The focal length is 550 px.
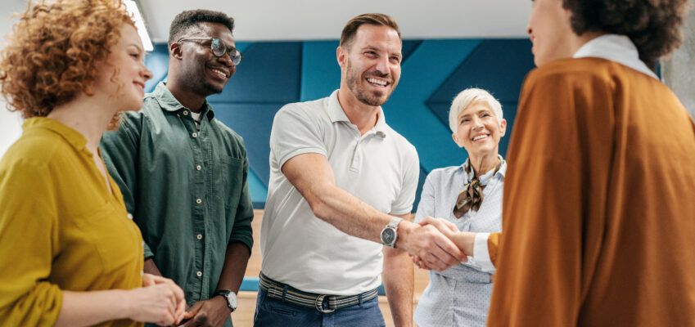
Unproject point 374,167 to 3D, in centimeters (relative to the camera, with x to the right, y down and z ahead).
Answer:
(10, 2, 201)

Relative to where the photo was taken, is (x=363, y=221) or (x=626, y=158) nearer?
(x=626, y=158)

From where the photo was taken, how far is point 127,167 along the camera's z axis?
5.12 ft

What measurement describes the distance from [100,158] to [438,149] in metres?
3.20

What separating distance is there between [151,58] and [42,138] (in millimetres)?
3563

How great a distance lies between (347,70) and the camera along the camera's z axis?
7.00 feet

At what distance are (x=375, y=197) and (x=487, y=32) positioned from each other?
2.66 m

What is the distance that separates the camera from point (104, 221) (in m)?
1.08

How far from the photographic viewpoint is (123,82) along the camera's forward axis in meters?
1.19

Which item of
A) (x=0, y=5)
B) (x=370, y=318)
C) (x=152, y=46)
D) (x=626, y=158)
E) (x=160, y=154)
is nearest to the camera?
(x=626, y=158)

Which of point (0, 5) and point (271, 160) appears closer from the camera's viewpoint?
point (271, 160)

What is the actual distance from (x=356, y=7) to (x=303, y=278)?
2.48 metres

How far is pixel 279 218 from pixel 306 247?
15 centimetres

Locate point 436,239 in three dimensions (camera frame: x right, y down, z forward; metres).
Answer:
(0.25, 0.22, 1.58)

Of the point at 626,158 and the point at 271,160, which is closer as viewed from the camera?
the point at 626,158

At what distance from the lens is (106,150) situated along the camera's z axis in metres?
1.54

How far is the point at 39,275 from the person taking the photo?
97 cm

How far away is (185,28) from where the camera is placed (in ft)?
6.22

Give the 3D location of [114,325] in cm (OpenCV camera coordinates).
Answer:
(-47, 32, 111)

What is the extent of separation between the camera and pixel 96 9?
1.18m

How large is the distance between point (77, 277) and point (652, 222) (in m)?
1.00

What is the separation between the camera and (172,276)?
1.58m

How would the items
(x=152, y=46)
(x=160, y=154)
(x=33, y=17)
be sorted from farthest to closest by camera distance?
(x=152, y=46) → (x=160, y=154) → (x=33, y=17)
